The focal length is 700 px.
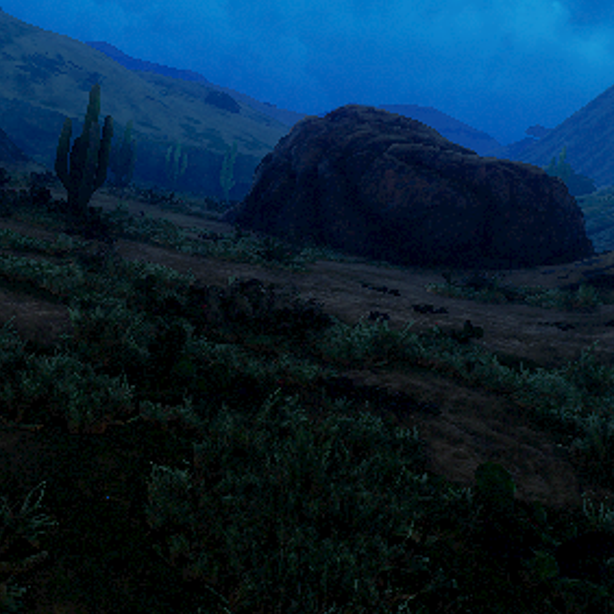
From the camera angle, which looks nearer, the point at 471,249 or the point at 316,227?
the point at 471,249

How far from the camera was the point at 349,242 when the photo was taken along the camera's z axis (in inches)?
837

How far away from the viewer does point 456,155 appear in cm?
2093

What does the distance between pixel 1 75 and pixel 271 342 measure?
68.3 m

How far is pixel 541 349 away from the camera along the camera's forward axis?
10270 mm

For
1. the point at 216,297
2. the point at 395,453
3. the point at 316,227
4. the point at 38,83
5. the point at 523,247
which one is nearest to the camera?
the point at 395,453

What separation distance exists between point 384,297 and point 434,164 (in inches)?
371

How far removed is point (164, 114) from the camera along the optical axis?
77.5 meters

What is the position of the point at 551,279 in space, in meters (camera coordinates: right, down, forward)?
(5.44, -0.66, 17.58)

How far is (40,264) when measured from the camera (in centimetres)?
807

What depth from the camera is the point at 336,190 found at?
71.8 feet

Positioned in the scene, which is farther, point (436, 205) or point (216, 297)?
point (436, 205)

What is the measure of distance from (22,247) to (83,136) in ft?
19.6

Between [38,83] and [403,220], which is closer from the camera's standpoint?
[403,220]

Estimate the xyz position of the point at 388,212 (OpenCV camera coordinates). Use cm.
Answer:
(216, -274, 2081)

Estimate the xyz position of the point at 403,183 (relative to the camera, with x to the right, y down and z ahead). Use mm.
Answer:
(2572, -3526, 20730)

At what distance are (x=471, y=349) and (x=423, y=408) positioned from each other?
123 inches

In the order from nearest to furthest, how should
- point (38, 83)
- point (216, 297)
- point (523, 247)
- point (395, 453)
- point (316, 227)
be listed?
point (395, 453) → point (216, 297) → point (523, 247) → point (316, 227) → point (38, 83)

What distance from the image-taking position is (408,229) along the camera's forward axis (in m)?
20.6

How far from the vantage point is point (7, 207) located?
531 inches

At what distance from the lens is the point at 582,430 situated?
638 cm

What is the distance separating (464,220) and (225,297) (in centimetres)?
1359

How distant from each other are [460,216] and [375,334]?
41.5ft
